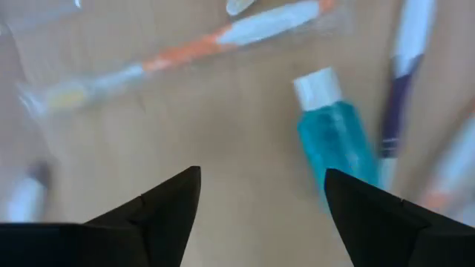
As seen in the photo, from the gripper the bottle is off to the right.
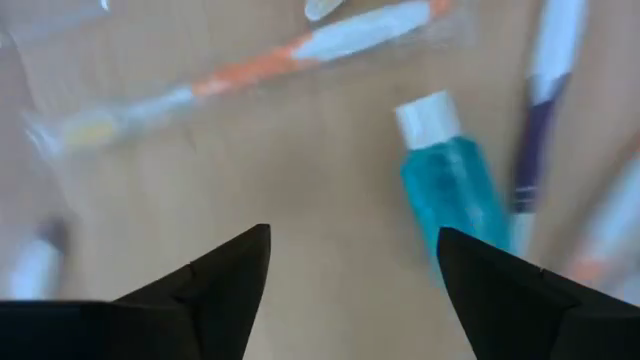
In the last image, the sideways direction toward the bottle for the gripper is right.
